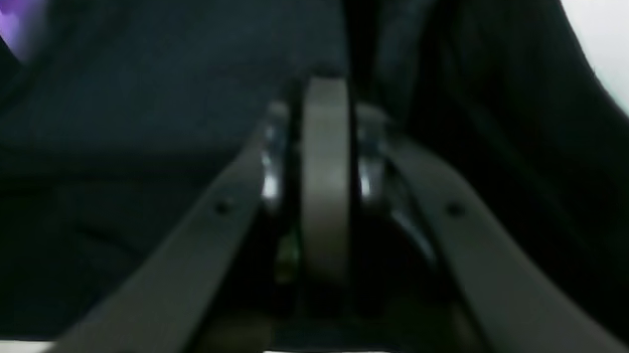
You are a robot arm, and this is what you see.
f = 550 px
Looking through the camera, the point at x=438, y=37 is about 17.1 cm away.
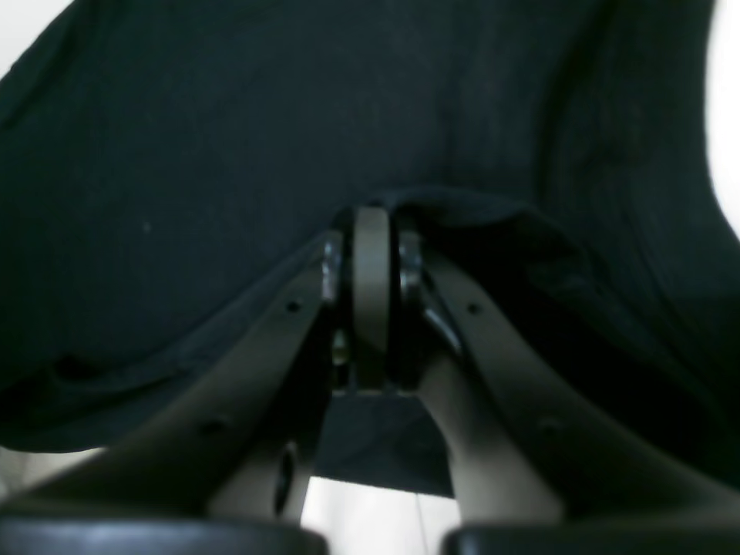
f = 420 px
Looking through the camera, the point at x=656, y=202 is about 12.8 cm away.
